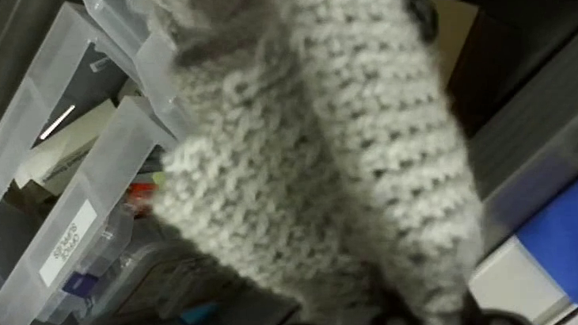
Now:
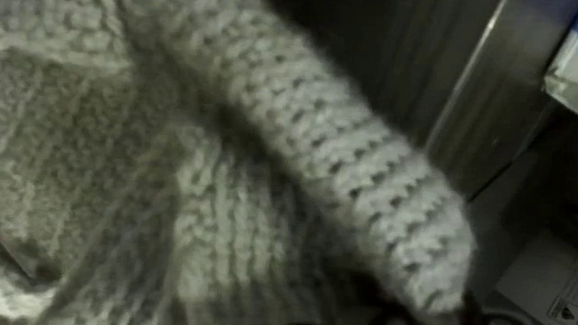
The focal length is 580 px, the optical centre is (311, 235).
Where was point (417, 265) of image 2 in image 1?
moved
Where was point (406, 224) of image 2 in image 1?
moved
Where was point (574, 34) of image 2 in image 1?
out of view
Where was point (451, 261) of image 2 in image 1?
moved
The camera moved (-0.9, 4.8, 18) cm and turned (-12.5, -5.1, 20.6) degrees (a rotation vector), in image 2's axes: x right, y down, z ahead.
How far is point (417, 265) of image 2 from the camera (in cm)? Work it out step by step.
In image 1: it moved, so can't triangulate
Depth by eye ≈ 12.9 cm
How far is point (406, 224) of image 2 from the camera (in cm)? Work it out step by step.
In image 1: it moved, so can't triangulate
Depth by eye ≈ 12.8 cm
